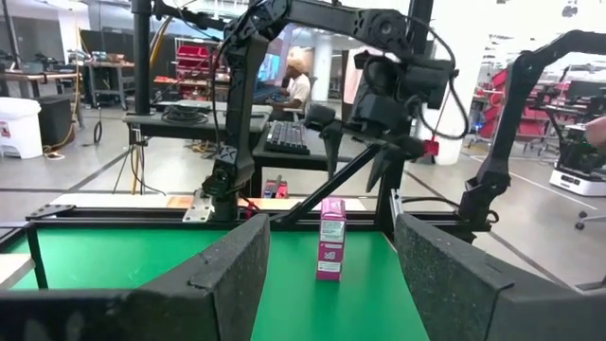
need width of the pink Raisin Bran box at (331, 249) around 4.0 centimetres
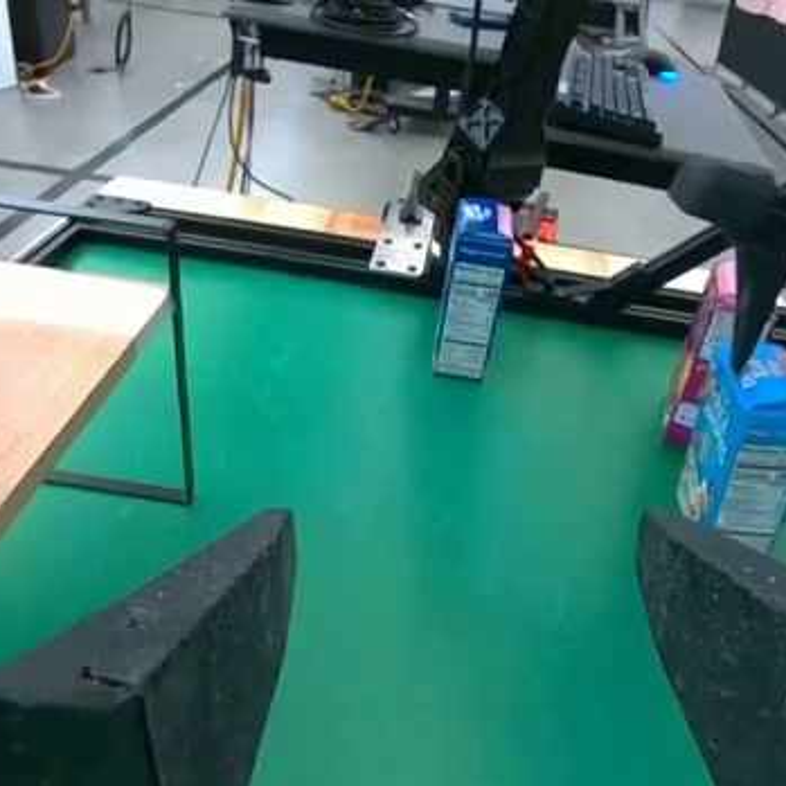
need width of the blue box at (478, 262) around 4.2 centimetres
